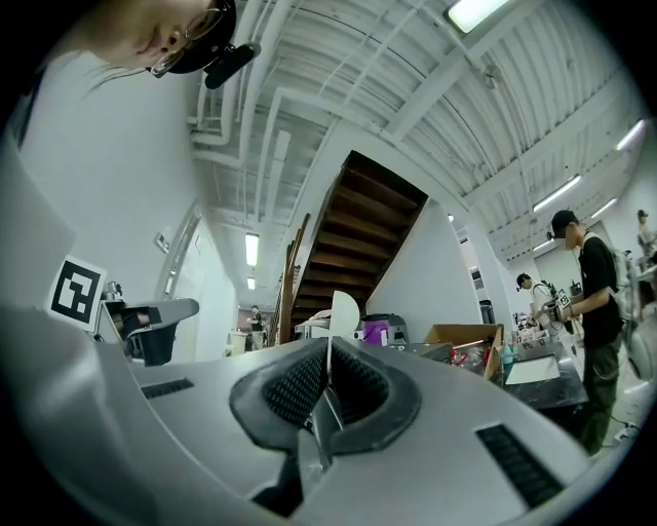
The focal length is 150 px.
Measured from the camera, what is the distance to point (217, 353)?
9.147 feet

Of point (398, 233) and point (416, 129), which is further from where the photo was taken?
point (398, 233)

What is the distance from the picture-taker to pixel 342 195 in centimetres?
155.6

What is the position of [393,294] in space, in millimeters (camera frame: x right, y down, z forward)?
(921, 476, 2185)

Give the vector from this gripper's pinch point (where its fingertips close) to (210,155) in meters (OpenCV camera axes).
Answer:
(-1.051, -0.989, 0.885)

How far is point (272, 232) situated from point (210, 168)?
1462 millimetres

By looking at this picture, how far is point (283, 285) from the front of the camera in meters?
2.329

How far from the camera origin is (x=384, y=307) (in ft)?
7.559

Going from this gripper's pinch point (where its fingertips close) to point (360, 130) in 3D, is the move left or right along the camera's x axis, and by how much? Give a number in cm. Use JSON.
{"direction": "right", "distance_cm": 24.6}

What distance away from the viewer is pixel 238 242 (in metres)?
2.859

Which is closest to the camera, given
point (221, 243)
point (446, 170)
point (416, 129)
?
point (416, 129)

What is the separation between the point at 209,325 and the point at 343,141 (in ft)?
11.391

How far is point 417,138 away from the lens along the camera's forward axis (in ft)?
3.993

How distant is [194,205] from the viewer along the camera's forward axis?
1.252m

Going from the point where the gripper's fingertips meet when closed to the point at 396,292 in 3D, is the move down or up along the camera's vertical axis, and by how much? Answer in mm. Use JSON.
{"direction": "down", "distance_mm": 385}

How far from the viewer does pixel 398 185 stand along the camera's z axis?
68.51 inches

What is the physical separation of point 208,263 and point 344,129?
2528mm

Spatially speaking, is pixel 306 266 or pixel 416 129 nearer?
pixel 416 129

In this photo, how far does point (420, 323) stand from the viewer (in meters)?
1.738

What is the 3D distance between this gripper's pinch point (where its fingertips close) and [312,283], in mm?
2176

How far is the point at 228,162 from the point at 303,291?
5.798 ft

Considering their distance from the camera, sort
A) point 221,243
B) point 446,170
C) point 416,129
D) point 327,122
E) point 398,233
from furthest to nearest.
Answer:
1. point 221,243
2. point 398,233
3. point 446,170
4. point 416,129
5. point 327,122

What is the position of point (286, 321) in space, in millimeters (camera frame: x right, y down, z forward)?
(-653, 859, 2137)

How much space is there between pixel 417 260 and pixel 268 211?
2050 millimetres

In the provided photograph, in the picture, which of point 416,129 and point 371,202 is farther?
point 371,202

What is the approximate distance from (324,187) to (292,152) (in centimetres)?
51.7

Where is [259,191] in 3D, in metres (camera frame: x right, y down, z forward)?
(-0.778, -0.760, 1.493)
